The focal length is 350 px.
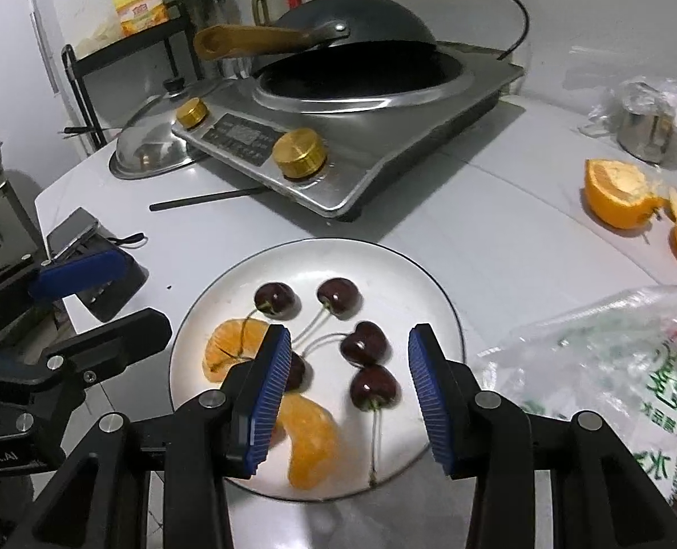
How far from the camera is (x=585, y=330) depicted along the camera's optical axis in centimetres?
16.9

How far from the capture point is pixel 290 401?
19.5 cm

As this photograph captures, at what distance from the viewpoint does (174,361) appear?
0.208 meters

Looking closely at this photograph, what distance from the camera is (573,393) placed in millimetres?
182

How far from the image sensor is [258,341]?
21.9 centimetres

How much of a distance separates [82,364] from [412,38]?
496 mm

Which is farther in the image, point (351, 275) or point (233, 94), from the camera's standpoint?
point (233, 94)

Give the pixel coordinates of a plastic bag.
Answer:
(656, 381)

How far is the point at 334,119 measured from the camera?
30.4 cm

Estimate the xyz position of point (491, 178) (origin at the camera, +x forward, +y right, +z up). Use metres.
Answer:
(0.345, 0.166, 0.101)

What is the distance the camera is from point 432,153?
1.269 feet

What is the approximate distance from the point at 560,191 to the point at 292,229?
0.288 m

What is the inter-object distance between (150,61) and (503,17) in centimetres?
104.4

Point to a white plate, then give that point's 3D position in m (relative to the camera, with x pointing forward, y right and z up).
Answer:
(399, 279), at (0.243, 0.042, -0.003)

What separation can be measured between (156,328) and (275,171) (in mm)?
193

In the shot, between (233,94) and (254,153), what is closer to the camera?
(254,153)

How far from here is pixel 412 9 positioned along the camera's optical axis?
50.5 centimetres

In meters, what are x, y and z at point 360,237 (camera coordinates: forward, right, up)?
(0.312, 0.020, 0.033)

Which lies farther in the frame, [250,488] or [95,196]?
[95,196]
